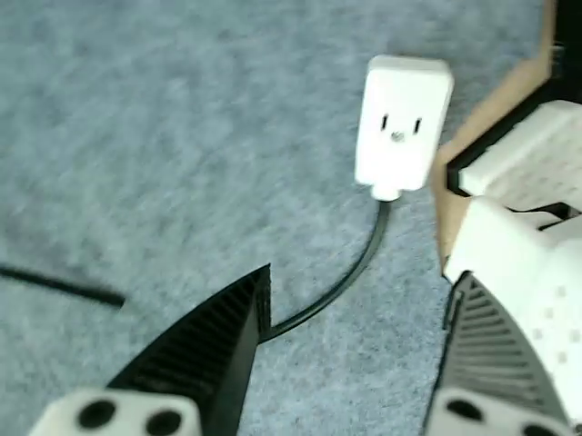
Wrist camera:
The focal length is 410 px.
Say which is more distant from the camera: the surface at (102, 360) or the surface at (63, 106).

the surface at (102, 360)

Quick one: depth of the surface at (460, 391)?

0.08 m

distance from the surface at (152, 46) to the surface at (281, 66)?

0.05 m

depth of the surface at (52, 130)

0.15 m

